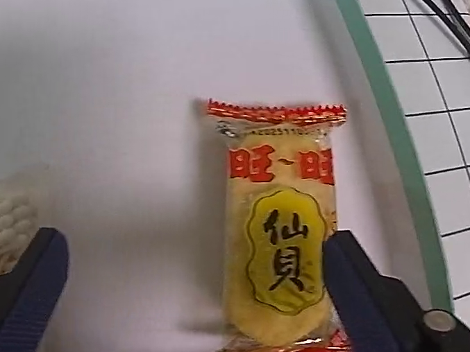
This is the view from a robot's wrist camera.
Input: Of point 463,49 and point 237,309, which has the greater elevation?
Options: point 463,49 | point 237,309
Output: point 237,309
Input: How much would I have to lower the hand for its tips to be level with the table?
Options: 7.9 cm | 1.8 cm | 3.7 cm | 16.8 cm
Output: 3.7 cm
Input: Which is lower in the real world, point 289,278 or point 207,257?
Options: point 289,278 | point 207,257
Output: point 207,257
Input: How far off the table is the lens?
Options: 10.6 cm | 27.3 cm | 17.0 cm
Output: 17.0 cm
